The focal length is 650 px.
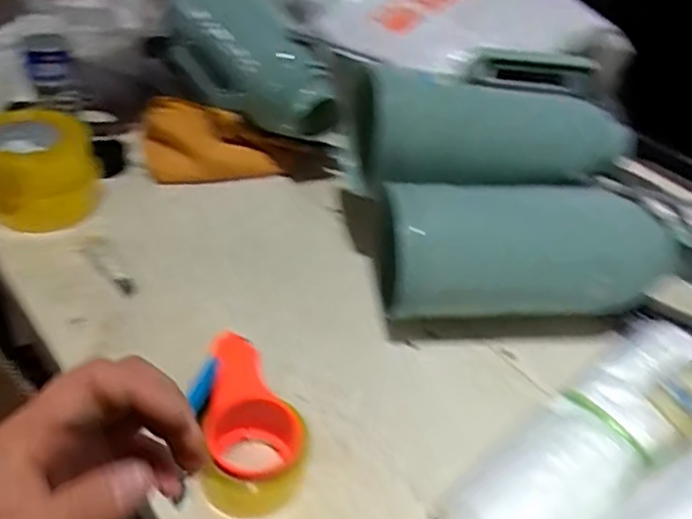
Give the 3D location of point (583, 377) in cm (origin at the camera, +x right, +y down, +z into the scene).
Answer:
(25.3, 12.5, 69.6)

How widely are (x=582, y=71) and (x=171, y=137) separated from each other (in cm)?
55.8

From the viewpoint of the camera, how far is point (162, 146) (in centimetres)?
89.3

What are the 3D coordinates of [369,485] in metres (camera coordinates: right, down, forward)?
(0.021, 0.206, 0.598)

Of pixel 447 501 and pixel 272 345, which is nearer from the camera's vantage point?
pixel 447 501

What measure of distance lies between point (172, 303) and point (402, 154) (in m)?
0.318

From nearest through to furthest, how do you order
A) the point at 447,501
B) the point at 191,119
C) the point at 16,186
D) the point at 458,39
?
the point at 447,501 → the point at 16,186 → the point at 191,119 → the point at 458,39

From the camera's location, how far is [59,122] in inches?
32.55

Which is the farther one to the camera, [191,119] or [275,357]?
[191,119]

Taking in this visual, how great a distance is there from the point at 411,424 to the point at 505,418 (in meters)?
0.095

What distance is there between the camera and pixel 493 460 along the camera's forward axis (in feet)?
2.008

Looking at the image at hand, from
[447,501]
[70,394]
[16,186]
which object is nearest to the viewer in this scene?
[70,394]

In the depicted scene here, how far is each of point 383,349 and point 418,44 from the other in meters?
0.505

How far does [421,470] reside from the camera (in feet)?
2.000

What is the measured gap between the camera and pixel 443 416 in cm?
64.7

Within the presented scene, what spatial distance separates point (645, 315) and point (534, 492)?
30.5 cm

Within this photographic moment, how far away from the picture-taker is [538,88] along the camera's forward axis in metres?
0.823

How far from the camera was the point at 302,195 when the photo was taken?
3.069ft

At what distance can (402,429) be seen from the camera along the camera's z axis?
0.634 meters

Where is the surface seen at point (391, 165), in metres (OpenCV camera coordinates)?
(0.054, -0.111, 0.773)

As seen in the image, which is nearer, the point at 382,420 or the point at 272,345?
the point at 382,420

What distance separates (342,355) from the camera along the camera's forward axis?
2.274 feet

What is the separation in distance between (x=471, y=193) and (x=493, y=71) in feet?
0.553
